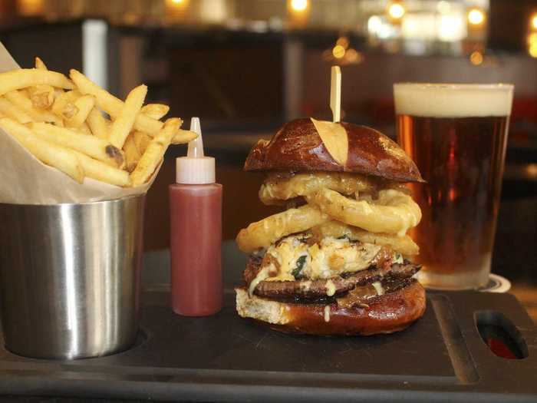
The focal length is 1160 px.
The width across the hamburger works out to 11.1 cm.
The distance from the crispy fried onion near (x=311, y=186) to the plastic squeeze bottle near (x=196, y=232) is 8.8 cm.
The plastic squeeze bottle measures 3.2 cm across.
